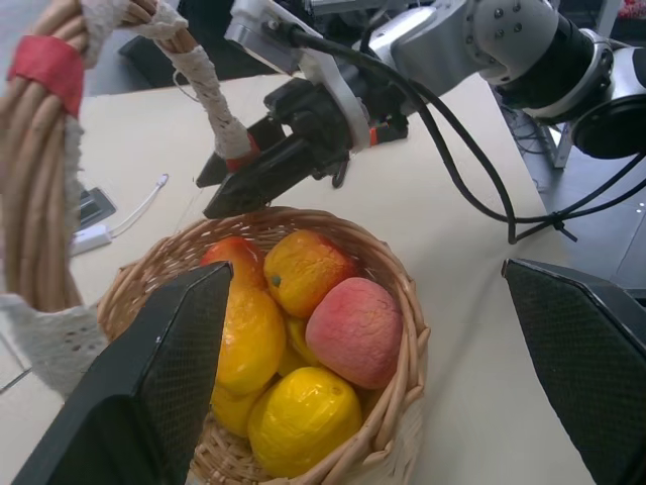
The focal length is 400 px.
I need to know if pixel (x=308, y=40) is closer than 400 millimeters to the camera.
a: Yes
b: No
a
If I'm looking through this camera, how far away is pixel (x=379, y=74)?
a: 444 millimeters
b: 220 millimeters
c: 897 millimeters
b
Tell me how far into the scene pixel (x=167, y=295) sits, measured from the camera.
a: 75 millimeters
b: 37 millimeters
a
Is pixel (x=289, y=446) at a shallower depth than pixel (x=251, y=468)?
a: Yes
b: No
a
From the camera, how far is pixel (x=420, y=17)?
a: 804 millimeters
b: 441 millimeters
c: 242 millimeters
c
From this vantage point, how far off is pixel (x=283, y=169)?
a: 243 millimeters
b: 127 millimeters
a
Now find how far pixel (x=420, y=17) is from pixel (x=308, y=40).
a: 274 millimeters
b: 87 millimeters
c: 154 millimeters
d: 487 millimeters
b
